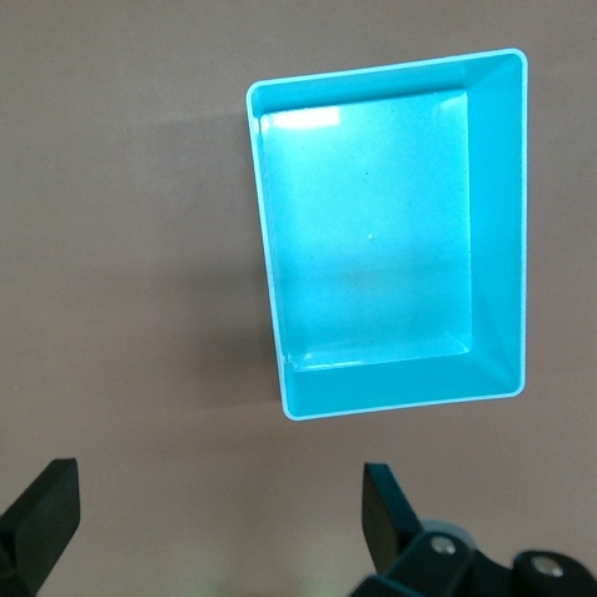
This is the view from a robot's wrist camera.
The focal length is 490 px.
### How long is a straight line from the fingertips to the blue box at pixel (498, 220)? Give it in cm. Roughly is fine. Digits only.
41

